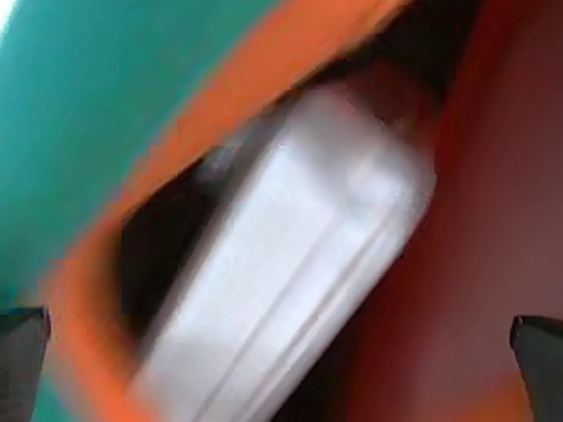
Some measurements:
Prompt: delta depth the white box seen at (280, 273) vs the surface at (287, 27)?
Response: 27 millimeters, approximately.

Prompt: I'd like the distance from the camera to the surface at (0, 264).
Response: Its depth is about 89 millimeters.

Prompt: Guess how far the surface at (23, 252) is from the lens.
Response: Approximately 90 millimeters.

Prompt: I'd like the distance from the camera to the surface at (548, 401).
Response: About 90 millimeters.

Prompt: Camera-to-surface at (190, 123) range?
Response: I'd say 85 millimeters.

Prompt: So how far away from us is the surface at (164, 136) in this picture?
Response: It's roughly 87 millimeters from the lens.

